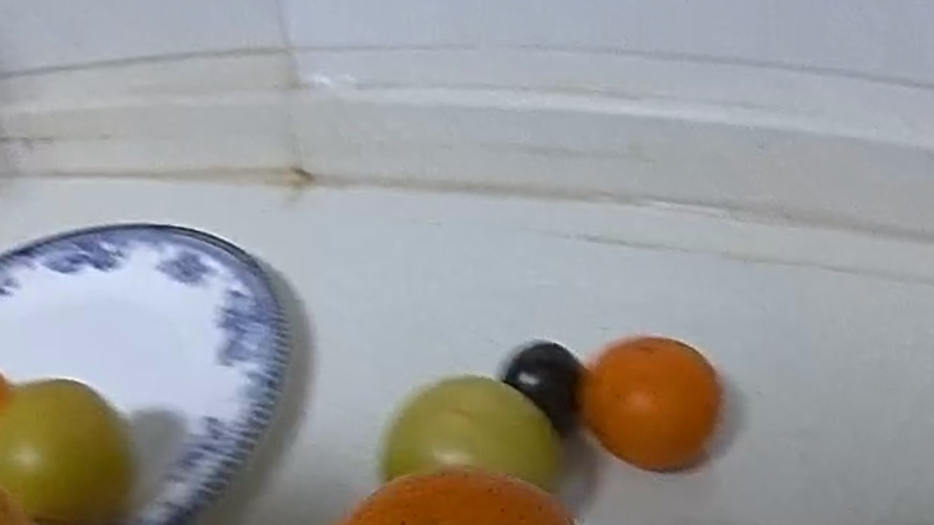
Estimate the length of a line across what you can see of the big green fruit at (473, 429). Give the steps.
Actual size ≈ 4.4 cm
Edge pixels: (391, 425), (557, 435)
Size in pixels = √((557 - 391)² + (435 - 425)²) = 166 px
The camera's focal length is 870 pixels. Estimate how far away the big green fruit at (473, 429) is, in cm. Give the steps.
Depth = focal length · actual size / size in pixels = 870 · 4.4 / 166 = 23.1 cm
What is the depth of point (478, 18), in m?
0.34
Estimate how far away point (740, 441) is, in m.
0.26
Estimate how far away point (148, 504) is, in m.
0.25
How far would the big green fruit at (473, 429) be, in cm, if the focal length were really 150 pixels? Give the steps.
Depth = focal length · actual size / size in pixels = 150 · 4.4 / 166 = 4.0 cm
